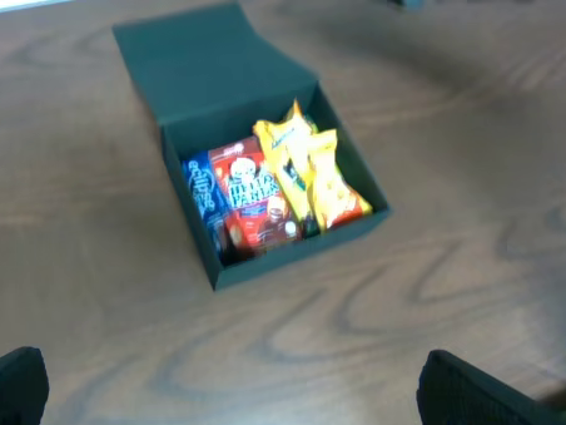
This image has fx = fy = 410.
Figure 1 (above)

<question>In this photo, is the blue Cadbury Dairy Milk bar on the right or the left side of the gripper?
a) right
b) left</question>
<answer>b</answer>
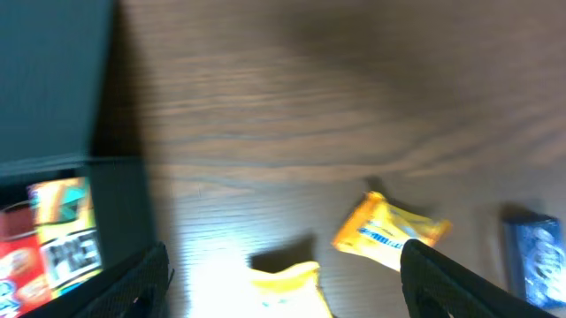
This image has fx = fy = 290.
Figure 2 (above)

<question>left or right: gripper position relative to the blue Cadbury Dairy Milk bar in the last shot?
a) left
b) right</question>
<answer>a</answer>
